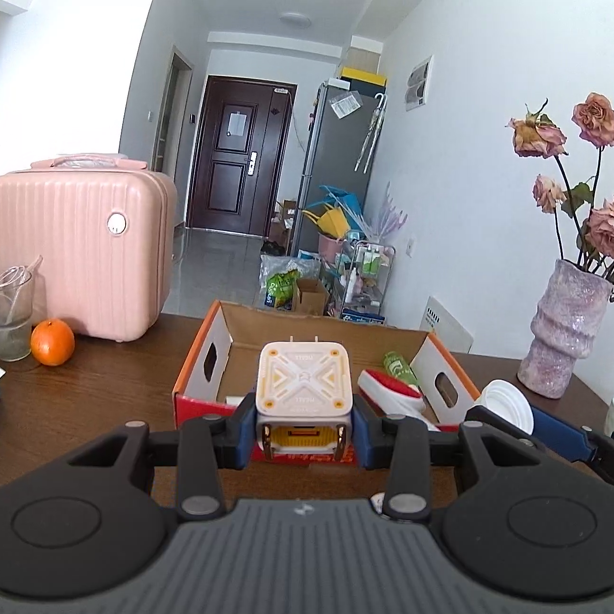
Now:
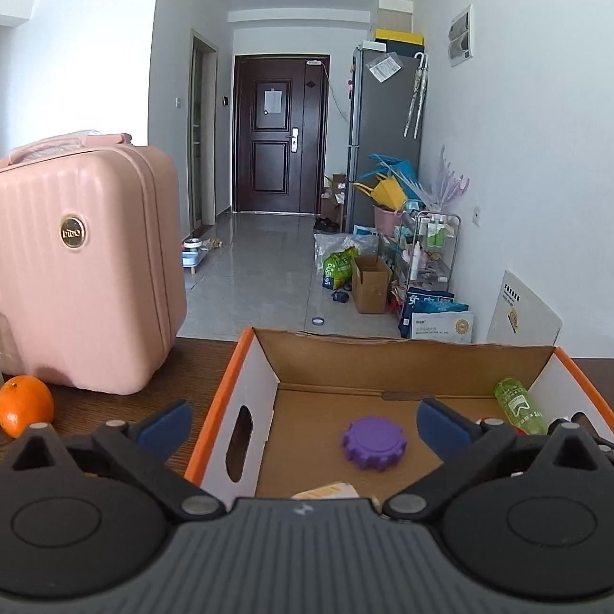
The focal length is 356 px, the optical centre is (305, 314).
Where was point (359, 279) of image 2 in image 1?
[298, 299]
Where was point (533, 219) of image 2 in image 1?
[456, 252]
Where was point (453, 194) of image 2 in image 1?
[391, 227]
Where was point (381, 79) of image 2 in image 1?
[340, 116]
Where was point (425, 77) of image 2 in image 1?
[381, 117]
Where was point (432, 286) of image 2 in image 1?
[365, 309]
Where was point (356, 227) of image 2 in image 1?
[300, 252]
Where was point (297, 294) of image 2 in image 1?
hidden
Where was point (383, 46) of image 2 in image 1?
[347, 85]
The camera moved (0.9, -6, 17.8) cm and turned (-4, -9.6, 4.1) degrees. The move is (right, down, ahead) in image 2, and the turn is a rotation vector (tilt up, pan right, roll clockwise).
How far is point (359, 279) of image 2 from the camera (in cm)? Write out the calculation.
Same point in image 1: (298, 299)
Lens distortion: small
Corrected for the turn = (298, 299) rotated by (4, 9.6, -4.1) degrees = (356, 272)
Parallax in y = 272 - 279 = -7 px, too small to triangulate
Depth by eye ≈ 213.5 cm
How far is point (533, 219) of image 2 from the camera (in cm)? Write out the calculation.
Same point in image 1: (456, 252)
Lens distortion: too large to triangulate
Depth by eye ≈ 104.0 cm
